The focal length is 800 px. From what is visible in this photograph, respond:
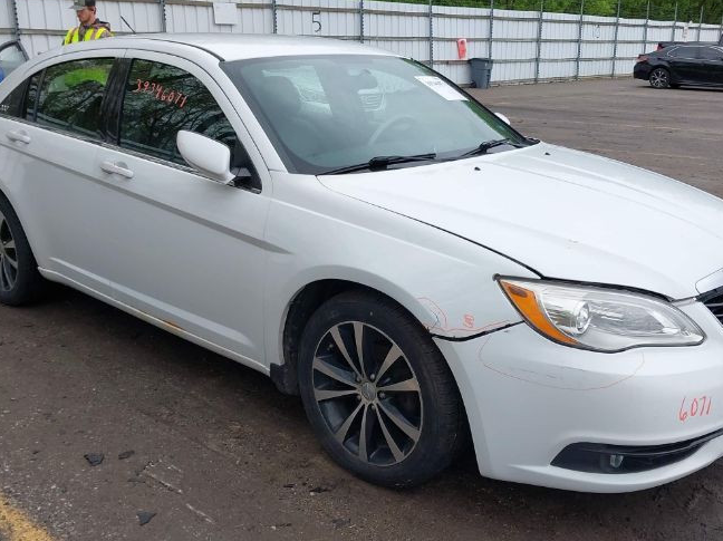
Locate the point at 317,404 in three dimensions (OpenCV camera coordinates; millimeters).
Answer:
(-176, 538, 3216)

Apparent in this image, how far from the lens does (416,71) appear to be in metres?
4.36

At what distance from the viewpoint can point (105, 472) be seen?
10.6 ft

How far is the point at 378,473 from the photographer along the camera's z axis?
3.05m

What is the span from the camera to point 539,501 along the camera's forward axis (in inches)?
119

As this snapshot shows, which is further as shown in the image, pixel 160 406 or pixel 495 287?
pixel 160 406

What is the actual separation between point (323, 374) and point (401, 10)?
67.9 ft

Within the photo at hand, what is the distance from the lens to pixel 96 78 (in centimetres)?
428

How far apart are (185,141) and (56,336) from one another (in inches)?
73.3

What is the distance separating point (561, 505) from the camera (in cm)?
300

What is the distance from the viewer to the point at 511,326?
101 inches

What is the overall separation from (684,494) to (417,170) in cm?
168

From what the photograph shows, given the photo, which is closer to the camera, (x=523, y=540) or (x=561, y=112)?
(x=523, y=540)

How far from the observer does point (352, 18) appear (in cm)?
2114

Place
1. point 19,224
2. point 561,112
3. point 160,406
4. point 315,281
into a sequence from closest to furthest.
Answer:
point 315,281 < point 160,406 < point 19,224 < point 561,112

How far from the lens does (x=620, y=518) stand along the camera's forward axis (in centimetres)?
291

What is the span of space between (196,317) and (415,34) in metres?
20.7

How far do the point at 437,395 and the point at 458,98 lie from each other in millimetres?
2108

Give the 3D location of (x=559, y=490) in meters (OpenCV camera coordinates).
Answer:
(0.77, 0.86, 3.09)

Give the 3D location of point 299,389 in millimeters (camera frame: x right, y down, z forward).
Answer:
(-256, 496, 3328)

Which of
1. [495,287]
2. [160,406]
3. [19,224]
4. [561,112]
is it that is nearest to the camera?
[495,287]

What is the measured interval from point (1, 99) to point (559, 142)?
9.95 metres
